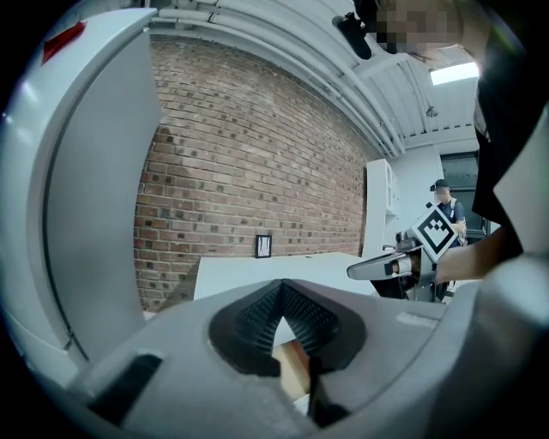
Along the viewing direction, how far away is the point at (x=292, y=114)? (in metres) 0.951 m
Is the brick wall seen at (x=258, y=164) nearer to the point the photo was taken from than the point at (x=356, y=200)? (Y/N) Y
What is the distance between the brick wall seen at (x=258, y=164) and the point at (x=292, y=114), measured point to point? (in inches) 24.0 in
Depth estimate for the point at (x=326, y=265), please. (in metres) 0.813 m
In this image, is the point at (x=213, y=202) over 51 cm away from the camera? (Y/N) Y
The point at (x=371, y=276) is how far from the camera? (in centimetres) 17.9 cm
